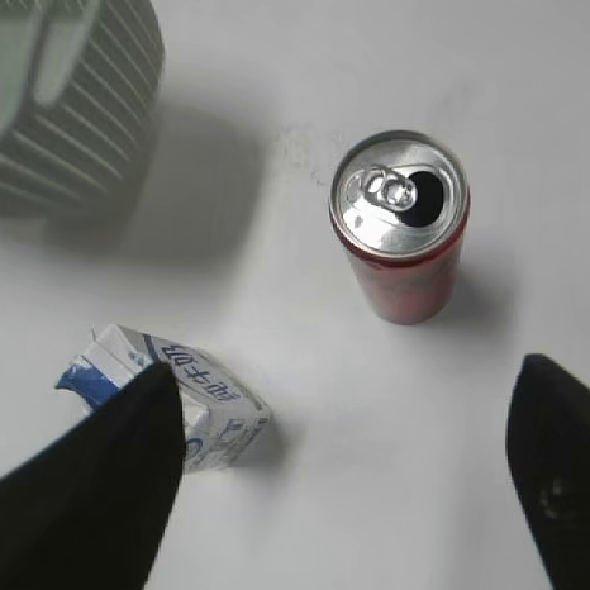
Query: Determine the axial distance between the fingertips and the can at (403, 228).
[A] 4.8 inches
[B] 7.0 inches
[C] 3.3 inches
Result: [A]
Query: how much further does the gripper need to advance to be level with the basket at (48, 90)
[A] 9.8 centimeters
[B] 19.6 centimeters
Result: [B]
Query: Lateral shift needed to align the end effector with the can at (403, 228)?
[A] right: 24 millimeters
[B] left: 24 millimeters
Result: [A]
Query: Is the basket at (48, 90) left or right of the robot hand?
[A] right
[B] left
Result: [B]
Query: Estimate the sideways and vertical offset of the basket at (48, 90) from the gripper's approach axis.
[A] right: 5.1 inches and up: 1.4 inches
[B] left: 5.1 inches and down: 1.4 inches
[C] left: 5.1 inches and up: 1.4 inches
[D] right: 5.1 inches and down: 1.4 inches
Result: [C]
